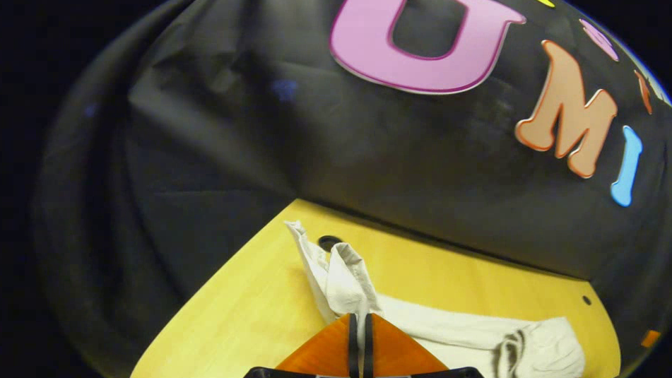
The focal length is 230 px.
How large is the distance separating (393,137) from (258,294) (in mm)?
333

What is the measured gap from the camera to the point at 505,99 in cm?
24.8

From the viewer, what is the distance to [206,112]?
15.26 inches

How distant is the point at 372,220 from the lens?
485 millimetres

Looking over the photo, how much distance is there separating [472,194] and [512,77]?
0.248 m

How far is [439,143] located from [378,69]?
163 mm

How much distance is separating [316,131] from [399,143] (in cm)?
14.8

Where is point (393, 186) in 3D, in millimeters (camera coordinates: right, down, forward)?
(104, -7, 400)

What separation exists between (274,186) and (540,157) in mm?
530

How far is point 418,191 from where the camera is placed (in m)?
0.386

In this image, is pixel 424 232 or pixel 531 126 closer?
pixel 531 126

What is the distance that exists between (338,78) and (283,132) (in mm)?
156

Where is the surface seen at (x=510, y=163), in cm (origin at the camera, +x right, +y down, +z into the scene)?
(28.6, -6.1, 29.5)

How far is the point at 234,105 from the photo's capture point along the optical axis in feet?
1.282

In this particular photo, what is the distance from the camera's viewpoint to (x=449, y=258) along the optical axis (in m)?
0.404

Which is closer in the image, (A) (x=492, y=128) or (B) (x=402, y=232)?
(A) (x=492, y=128)

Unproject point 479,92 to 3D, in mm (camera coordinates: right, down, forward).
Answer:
(206, -177, 263)

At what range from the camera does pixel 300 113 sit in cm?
38.2

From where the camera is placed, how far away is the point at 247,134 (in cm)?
42.2

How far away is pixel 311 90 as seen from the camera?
1.149 ft

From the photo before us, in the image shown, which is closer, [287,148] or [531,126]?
[531,126]
